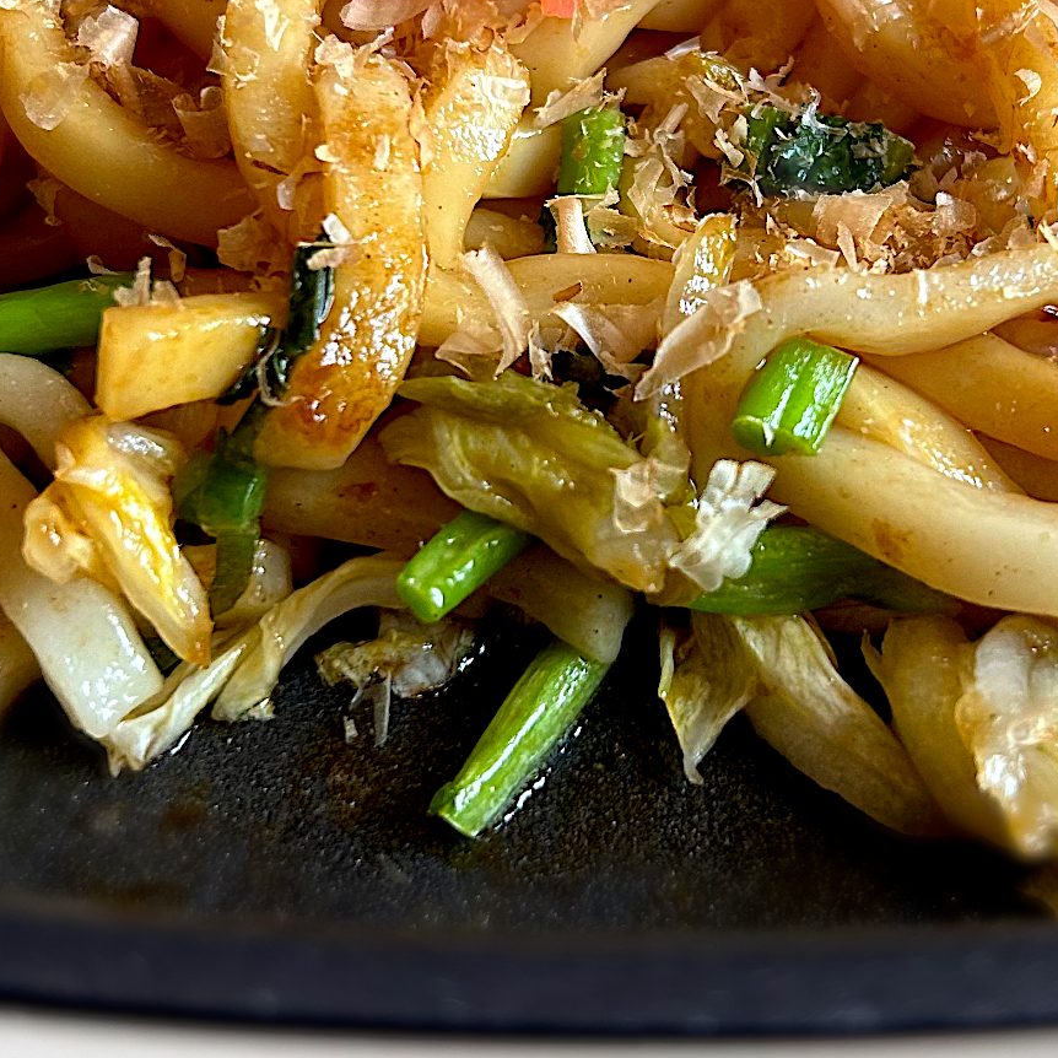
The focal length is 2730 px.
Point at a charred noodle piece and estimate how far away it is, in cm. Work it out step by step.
Position in the image: (367, 266)
Endpoints: (327, 467), (388, 60)
Size in the image = √((388 − 327)² + (467 − 60)²) = 412 px
Real size ≈ 4.0 cm
Distance = focal length × real size / size in the image = 2730 × 4.0 / 412 = 26.5 cm
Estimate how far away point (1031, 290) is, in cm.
27.4
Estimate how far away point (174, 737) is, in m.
0.274
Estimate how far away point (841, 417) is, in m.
0.277
